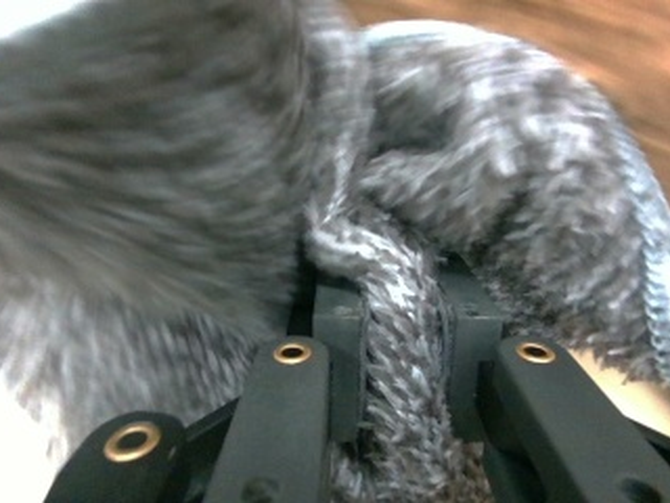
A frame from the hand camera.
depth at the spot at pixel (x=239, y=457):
5.2 centimeters
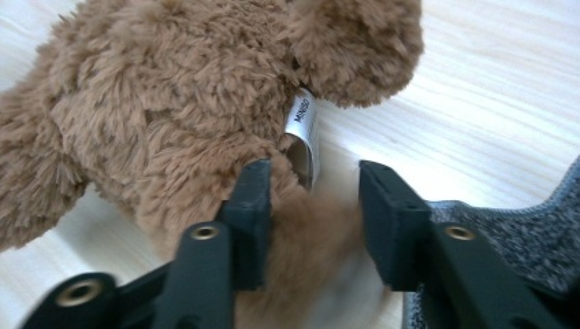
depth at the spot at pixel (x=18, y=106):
15.7 centimeters
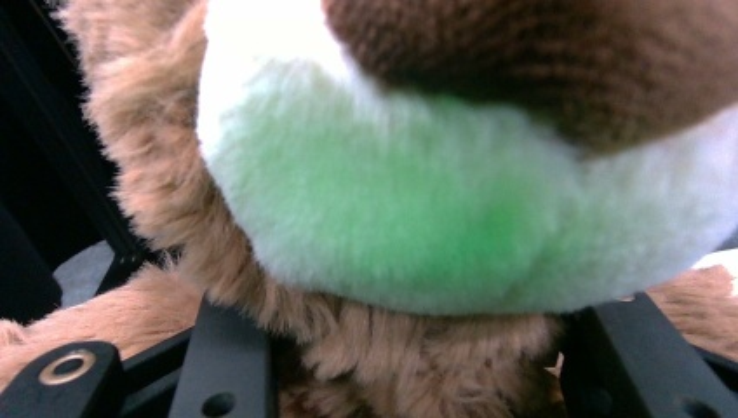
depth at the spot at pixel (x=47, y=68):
108.8 centimeters
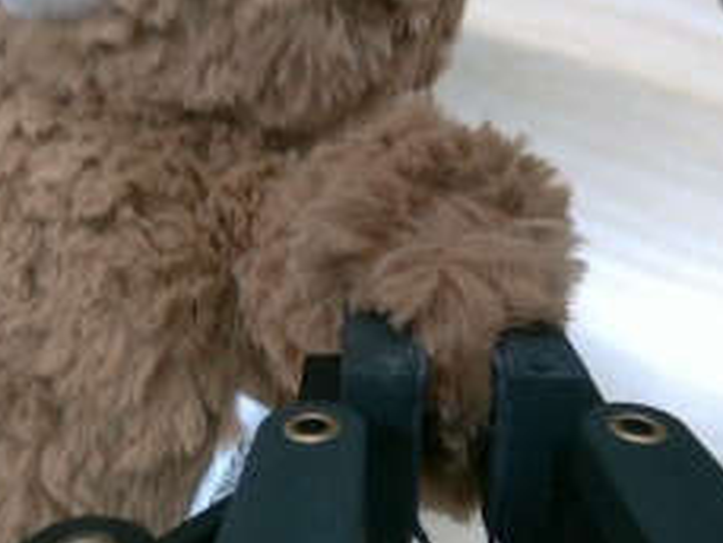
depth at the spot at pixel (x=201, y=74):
16.2 centimeters
